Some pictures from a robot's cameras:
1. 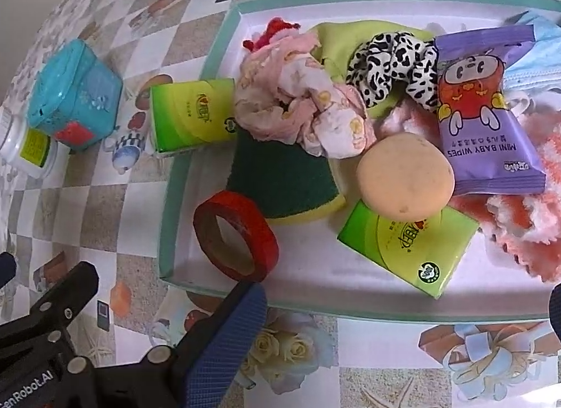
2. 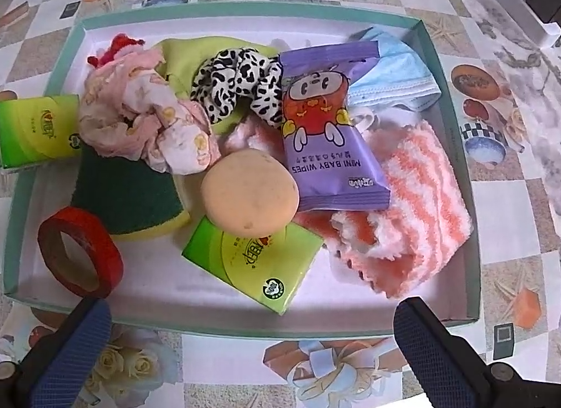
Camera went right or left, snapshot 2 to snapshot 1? Left
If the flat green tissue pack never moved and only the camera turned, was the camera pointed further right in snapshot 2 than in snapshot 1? Yes
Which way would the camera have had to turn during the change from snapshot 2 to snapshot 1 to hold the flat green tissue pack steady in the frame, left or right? Right
